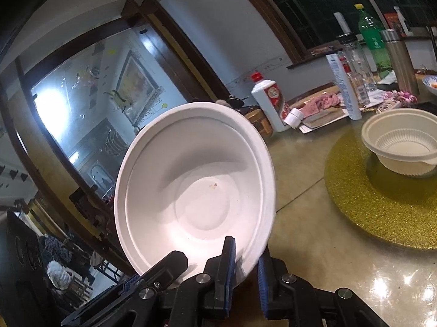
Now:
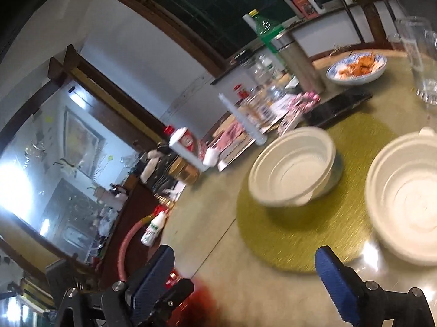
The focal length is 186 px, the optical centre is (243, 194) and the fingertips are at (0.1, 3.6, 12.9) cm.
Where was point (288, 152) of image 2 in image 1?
[398, 128]
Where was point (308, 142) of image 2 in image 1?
[422, 125]
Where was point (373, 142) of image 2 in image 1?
out of view
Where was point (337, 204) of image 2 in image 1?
out of view
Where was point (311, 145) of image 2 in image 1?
[423, 128]
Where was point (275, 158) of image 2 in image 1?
[385, 126]
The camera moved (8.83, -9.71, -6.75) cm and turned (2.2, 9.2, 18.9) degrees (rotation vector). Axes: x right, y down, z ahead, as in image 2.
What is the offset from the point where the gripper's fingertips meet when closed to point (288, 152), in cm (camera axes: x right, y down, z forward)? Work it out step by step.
Match in image 1: (398, 128)
Lens distortion: too large to triangulate
Depth by eye ≈ 31.9 cm
Right of the camera ≈ 8.0 cm
Down from the camera ≈ -7.5 cm
From the fingertips = (right, down, depth) - fingertips = (8.0, -7.5, 31.9) - (0.1, 3.6, 12.9) = (7.9, -11.1, 19.0) cm
Is that point where the fingertips would close? no
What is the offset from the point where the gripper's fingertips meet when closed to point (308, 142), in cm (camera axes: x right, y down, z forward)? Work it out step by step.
Match in image 1: (422, 125)
Lens distortion: too large to triangulate
Depth by eye ≈ 28.2 cm
Right of the camera ≈ 10.6 cm
Down from the camera ≈ -8.5 cm
From the fingertips = (right, down, depth) - fingertips = (10.6, -8.5, 28.2) - (0.1, 3.6, 12.9) = (10.5, -12.1, 15.3) cm
Is that point where the fingertips would close? no
